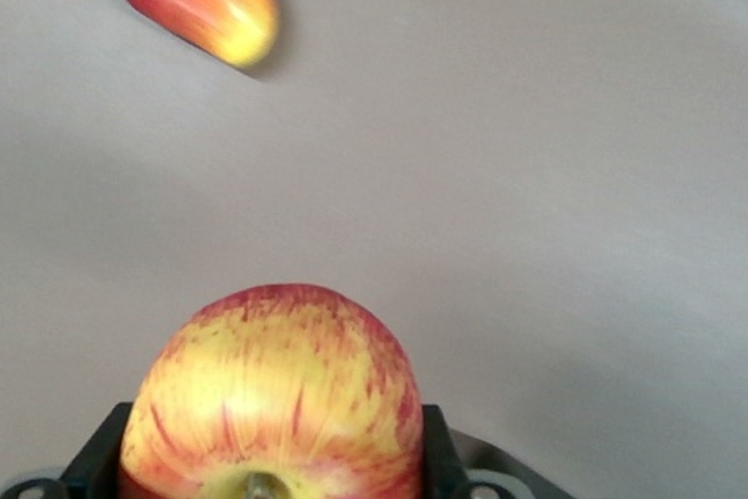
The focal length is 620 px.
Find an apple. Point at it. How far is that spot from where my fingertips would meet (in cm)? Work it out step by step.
Where the fingertips would meet: pixel (276, 450), depth: about 16.4 cm
Apple: pixel (272, 442), depth: about 12.2 cm
Forward = object depth - fingertip depth = 12.2 - 16.4 = -4.2 cm
Right of the fingertips: about 0.2 cm
Down from the fingertips: about -1.8 cm
Straight-line distance = sqrt(forward^2 + right^2 + down^2) = sqrt((-4.2)^2 + 0.2^2 + (-1.8)^2) = 4.6 cm
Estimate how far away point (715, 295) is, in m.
0.381
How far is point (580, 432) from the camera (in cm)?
39.2
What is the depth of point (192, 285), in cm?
40.5
